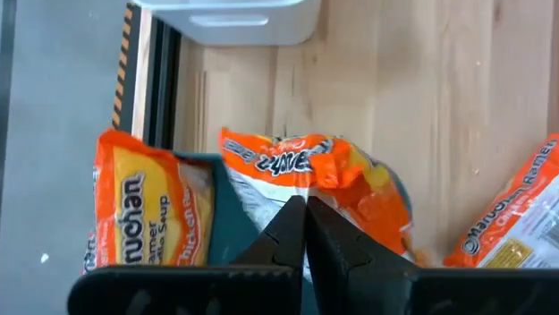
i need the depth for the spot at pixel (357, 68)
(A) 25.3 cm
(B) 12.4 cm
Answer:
A
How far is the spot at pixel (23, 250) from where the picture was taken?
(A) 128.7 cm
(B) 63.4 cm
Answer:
A
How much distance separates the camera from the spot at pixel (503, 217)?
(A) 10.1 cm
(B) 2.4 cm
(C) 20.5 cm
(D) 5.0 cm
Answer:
C
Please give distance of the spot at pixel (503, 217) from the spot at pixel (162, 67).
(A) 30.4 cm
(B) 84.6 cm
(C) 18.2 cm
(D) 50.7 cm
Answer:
A
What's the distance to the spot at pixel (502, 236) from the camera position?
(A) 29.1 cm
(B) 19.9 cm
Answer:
B
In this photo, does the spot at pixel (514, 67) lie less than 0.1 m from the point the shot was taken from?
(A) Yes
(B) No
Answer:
B
